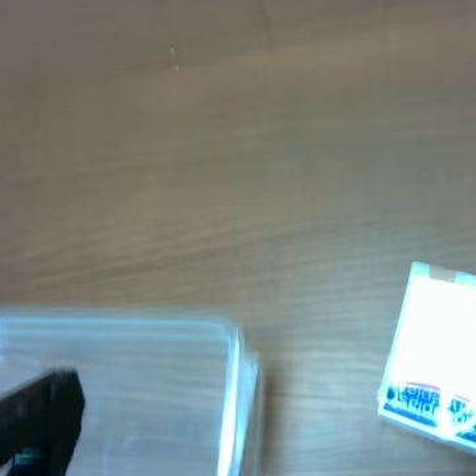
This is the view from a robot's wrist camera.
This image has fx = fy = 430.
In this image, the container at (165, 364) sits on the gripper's left.
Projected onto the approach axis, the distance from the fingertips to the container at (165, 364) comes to 228 millimetres.
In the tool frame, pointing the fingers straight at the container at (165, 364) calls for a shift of 104 millimetres to the left and 192 millimetres down.
